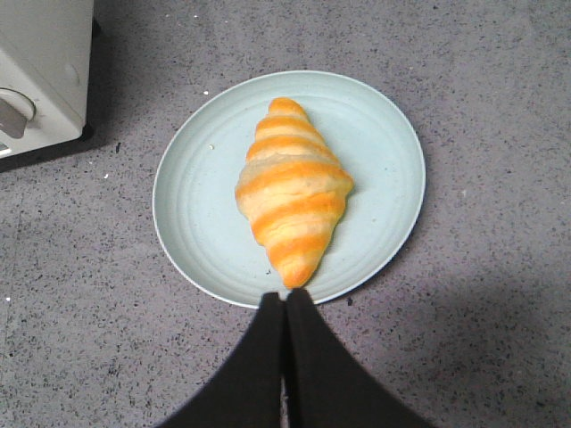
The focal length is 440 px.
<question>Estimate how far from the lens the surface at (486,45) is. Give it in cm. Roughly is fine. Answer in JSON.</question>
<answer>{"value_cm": 38}</answer>
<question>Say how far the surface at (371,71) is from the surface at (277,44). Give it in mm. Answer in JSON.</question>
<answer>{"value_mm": 99}</answer>
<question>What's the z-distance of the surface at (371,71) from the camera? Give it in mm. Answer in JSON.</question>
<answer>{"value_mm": 385}</answer>
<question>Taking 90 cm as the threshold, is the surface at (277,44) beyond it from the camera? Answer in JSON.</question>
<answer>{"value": false}</answer>
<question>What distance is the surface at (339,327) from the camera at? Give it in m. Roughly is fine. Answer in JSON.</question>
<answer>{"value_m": 0.29}</answer>
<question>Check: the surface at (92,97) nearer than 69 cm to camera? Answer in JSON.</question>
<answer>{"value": true}</answer>
